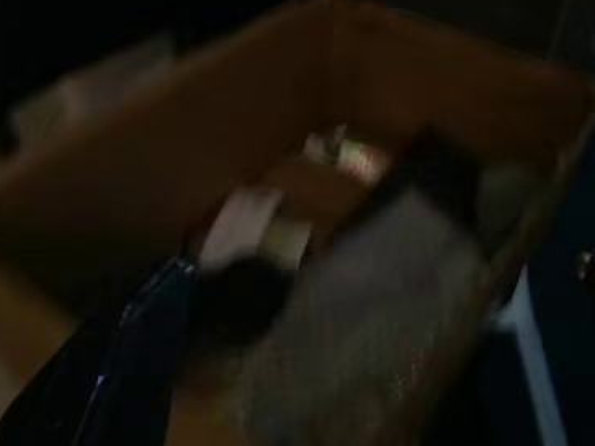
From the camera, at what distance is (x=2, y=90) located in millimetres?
534

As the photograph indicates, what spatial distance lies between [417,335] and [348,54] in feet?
1.097

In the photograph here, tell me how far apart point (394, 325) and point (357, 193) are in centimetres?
22.7

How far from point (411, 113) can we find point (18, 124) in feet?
1.232

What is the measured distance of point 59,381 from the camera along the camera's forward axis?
0.078m

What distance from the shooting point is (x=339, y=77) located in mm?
715

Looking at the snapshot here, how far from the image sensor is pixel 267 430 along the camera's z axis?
1.444ft

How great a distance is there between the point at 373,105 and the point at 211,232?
0.746 feet

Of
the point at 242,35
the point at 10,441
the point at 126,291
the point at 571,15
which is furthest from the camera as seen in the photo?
the point at 571,15

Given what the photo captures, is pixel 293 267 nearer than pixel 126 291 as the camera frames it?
No

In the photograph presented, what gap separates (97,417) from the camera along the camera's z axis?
0.074m

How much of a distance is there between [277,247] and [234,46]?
185 millimetres

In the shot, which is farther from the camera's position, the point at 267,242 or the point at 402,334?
the point at 267,242

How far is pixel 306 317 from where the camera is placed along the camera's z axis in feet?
1.652

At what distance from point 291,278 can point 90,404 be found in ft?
1.630

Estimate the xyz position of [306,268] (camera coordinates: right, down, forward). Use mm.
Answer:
(8, 36, 543)

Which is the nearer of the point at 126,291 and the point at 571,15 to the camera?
the point at 126,291

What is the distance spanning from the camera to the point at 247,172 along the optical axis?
0.676m

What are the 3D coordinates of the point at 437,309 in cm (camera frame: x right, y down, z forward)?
(10.5, 6.4, 49.6)

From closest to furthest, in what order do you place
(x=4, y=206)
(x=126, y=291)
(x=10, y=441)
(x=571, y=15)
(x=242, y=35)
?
(x=10, y=441), (x=126, y=291), (x=4, y=206), (x=242, y=35), (x=571, y=15)

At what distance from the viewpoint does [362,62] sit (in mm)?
687

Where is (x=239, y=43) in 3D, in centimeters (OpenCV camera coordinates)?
(-5.1, -16.1, 59.1)

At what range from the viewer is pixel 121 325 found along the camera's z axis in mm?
84
